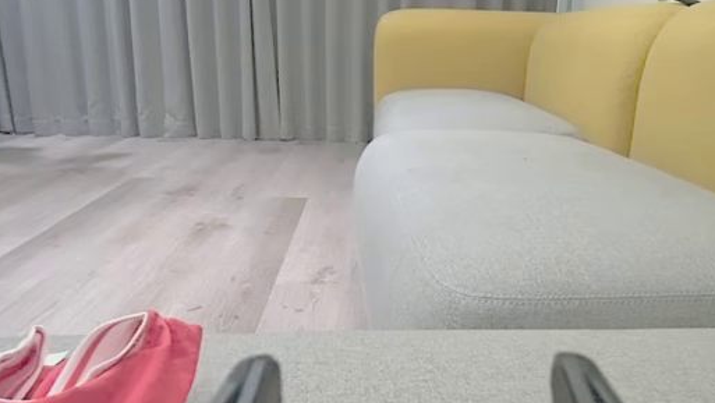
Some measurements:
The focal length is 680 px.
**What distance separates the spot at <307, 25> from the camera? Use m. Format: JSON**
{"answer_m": 3.77}

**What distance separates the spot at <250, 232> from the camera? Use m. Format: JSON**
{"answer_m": 2.11}

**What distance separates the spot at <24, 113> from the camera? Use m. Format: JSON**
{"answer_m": 3.85}

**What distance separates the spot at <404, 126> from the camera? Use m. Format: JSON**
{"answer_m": 1.97}

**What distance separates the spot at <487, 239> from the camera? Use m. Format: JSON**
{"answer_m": 0.79}

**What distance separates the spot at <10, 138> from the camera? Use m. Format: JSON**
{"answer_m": 3.71}

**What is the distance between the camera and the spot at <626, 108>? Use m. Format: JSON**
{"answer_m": 1.75}

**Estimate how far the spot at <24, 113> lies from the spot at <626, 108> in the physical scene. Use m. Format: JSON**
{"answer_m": 3.23}

